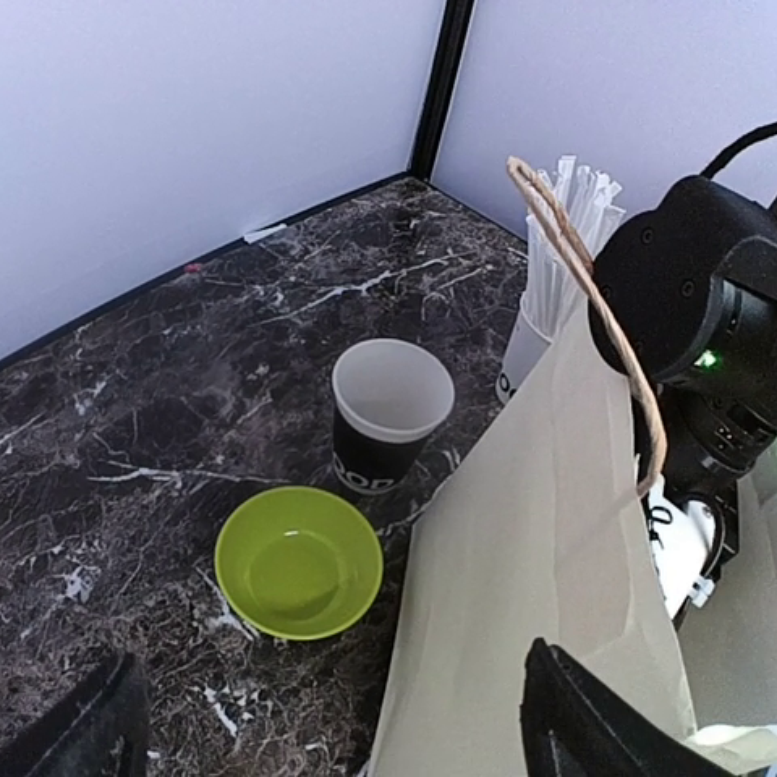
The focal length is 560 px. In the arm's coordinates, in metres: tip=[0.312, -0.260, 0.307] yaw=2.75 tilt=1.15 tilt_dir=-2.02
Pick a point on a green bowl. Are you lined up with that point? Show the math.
Green bowl: at (298, 557)
Where the gripper would land, going straight down: (278, 765)
Gap right in the picture: about 0.010 m
Gap up in the picture: about 0.154 m
Picture right, in the arm's axes = (cos(yaw), sin(yaw)) = (cos(2.75), sin(2.75)) = (-0.924, 0.382)
Picture up, in the arm's axes = (-sin(yaw), cos(yaw)) = (-0.382, -0.924)
Move = gap right * picture right + gap up * picture up = 0.010 * (-0.924, 0.382) + 0.154 * (-0.382, -0.924) = (-0.068, -0.138) m
New position = tip + move = (0.312, -0.260) + (-0.068, -0.138) = (0.244, -0.398) m
Distance to move = sqrt((-0.068)^2 + (-0.138)^2) = 0.154 m
Lined up (within 0.02 m)? 0.154 >= 0.02, so no
